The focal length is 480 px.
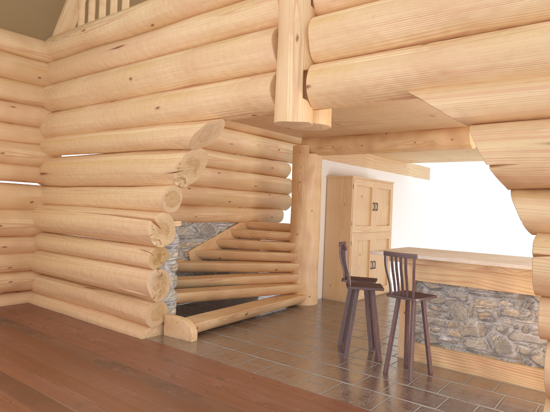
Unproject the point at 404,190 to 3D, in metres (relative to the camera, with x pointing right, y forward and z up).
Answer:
(3.37, 12.38, 0.40)

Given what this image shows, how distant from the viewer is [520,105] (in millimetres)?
3513

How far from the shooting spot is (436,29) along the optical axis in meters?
3.93

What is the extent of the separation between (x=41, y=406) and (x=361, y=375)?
306 cm

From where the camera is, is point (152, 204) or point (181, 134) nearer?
point (181, 134)

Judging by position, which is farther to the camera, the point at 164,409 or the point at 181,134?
the point at 181,134

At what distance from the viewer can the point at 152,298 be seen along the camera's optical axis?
606 cm

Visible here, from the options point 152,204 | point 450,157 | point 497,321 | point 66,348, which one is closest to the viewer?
point 497,321

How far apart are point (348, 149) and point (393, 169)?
401 cm

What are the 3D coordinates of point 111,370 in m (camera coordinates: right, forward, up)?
(-1.68, 4.90, -1.69)

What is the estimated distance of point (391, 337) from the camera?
5143 millimetres

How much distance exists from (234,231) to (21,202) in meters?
3.67

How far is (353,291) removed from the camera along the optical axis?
19.0 feet

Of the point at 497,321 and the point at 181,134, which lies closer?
the point at 497,321

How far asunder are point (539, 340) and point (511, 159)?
2435 millimetres

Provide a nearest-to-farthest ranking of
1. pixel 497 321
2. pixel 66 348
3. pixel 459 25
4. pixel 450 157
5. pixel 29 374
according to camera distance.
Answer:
1. pixel 459 25
2. pixel 29 374
3. pixel 497 321
4. pixel 66 348
5. pixel 450 157

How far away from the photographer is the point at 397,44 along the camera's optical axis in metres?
4.20

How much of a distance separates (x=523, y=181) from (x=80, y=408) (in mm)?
3934

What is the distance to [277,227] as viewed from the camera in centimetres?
908

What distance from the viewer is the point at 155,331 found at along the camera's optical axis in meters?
6.23

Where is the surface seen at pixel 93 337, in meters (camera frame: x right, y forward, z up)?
(-2.31, 6.05, -1.67)

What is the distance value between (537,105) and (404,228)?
9.19 m

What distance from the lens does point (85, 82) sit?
23.4 feet
